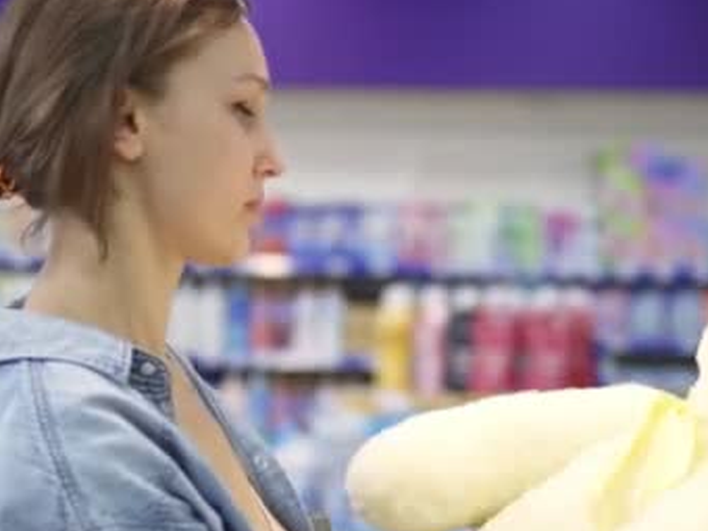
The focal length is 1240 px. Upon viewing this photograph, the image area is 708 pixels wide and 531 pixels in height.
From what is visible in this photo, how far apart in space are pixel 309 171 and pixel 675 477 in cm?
410

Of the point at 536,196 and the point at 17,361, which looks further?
the point at 536,196

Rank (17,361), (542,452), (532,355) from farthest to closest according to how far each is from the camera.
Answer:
(532,355) → (542,452) → (17,361)

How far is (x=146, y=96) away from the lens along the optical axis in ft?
3.35

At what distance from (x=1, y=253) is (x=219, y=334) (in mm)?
987

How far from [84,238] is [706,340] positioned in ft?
1.77

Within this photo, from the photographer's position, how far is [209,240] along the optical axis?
3.50 feet

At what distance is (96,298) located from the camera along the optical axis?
1033 mm

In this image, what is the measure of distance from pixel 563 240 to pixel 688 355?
2.00 feet

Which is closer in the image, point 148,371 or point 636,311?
point 148,371

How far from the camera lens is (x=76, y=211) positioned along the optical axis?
3.33ft

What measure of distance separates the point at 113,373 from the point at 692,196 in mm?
3660

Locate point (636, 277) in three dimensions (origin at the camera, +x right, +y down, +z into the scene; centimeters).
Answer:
(100, 4, 441)

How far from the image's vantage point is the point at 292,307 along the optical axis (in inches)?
183

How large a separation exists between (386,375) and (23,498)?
3609 millimetres

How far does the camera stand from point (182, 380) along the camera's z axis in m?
1.20

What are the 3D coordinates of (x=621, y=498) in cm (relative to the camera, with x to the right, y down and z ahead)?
(23, 20, 105)

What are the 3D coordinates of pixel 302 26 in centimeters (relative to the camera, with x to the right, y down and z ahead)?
(-20, -93, 482)

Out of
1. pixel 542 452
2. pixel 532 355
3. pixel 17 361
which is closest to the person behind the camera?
pixel 17 361

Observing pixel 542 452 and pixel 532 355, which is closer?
pixel 542 452

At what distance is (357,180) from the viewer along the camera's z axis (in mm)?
5055

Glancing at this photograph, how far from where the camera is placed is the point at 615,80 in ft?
15.3

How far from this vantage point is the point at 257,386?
4682 millimetres
